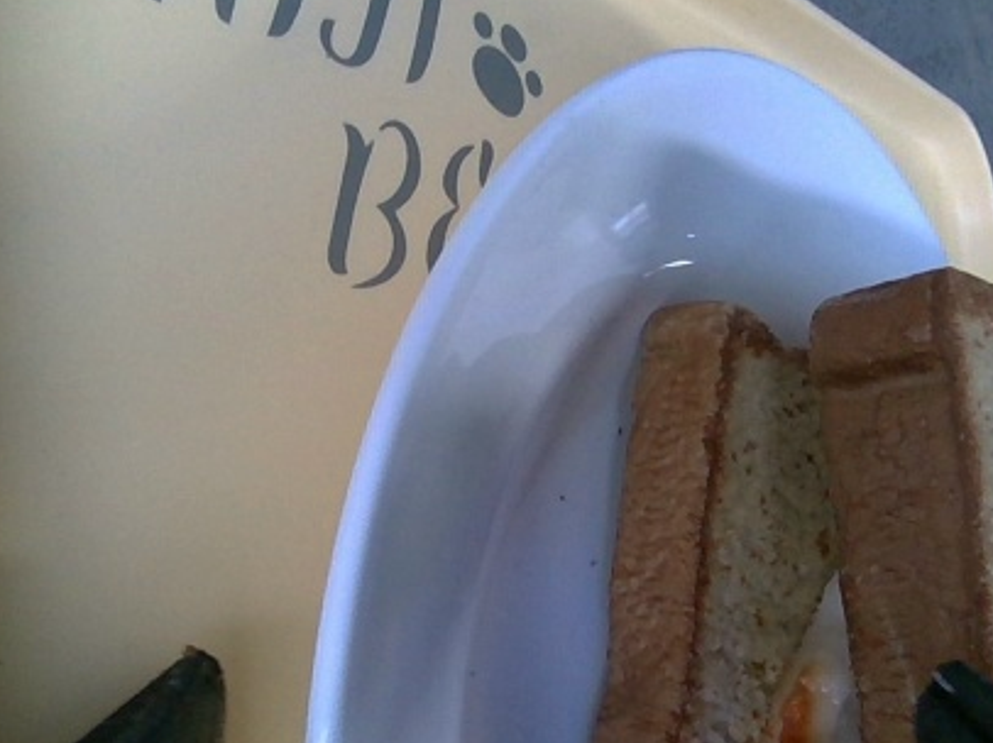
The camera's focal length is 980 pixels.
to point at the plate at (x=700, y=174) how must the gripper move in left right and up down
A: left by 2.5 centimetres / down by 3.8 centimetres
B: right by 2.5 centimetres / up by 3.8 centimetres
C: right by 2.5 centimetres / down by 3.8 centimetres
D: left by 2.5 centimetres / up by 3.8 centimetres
B
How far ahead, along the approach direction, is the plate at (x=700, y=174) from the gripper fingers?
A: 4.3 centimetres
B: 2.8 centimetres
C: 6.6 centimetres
C
